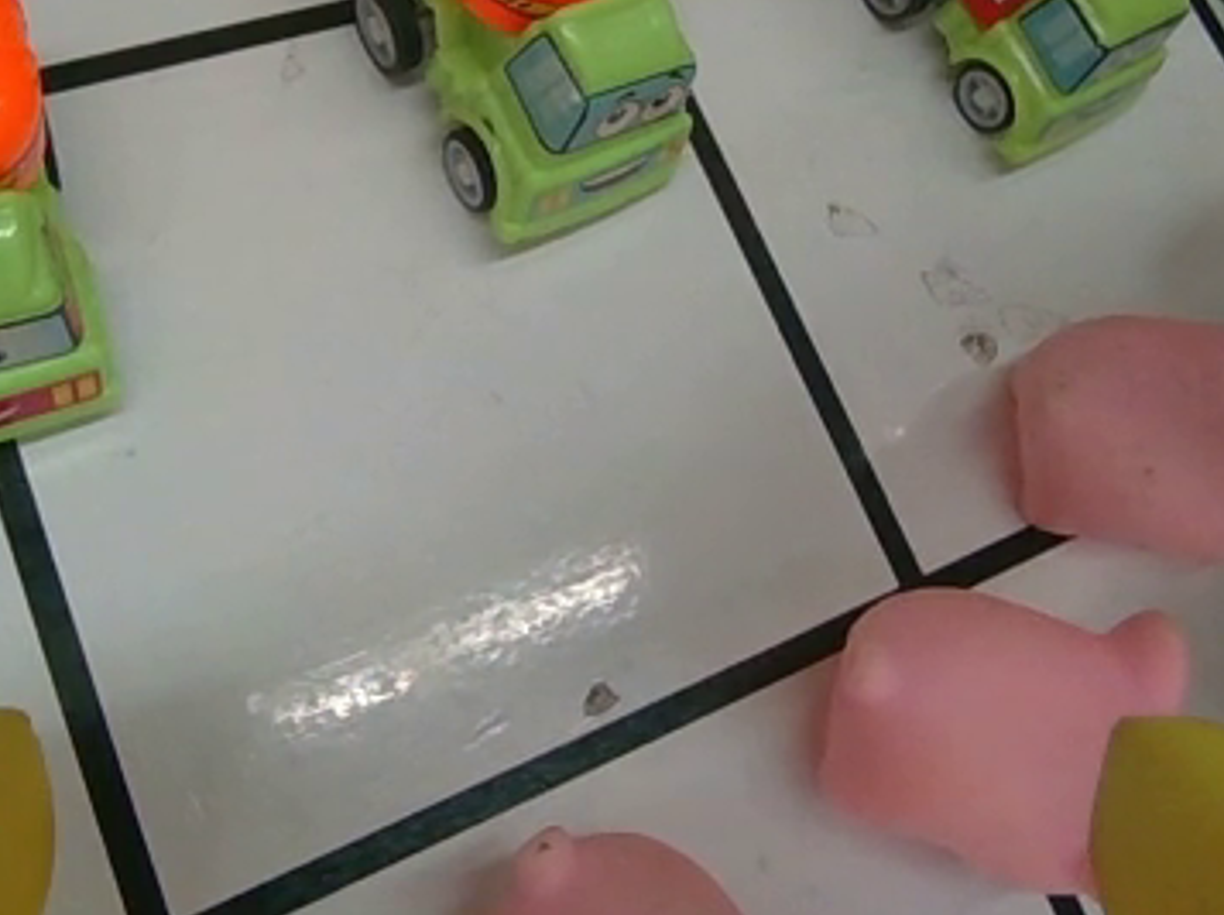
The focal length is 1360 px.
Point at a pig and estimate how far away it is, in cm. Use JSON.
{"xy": [975, 707], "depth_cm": 14.6}
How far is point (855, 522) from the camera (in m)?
0.18
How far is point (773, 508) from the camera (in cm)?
17.5
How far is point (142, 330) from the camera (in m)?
0.16
